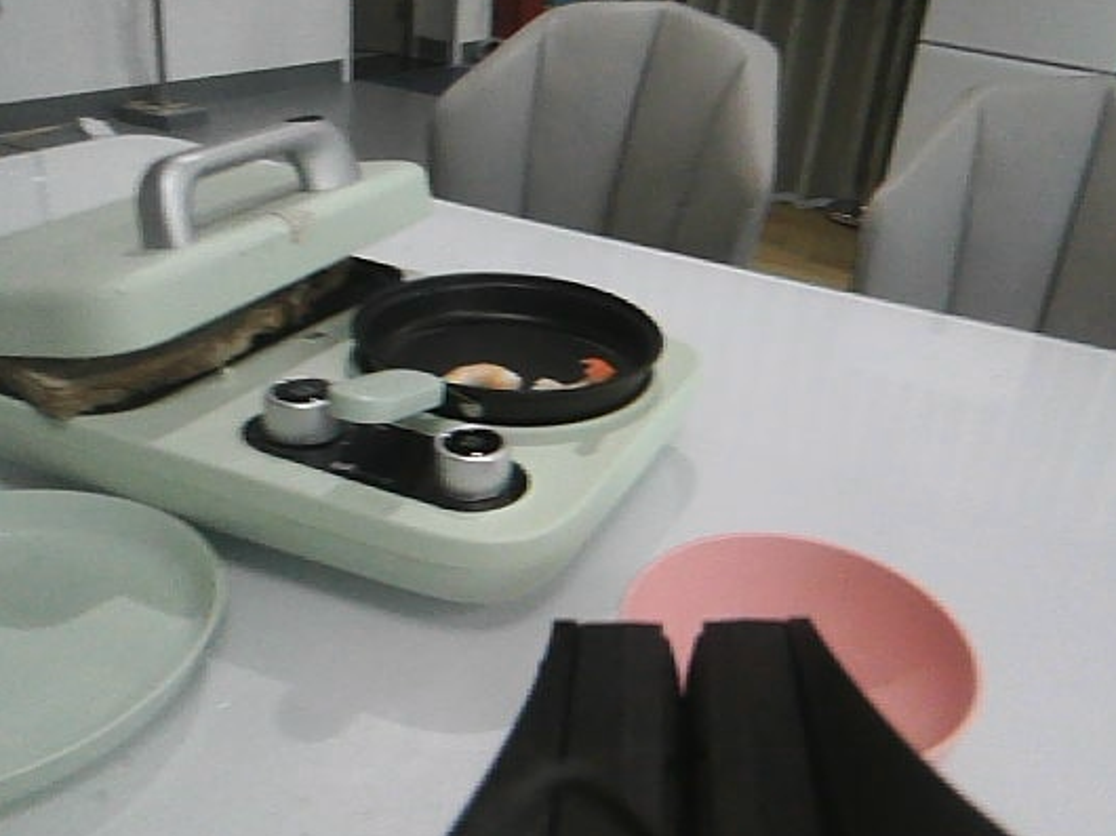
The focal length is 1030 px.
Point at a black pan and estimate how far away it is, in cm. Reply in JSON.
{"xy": [535, 327], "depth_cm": 61.6}
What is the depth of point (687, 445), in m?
0.627
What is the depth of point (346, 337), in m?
0.563
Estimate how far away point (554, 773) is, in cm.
8.5
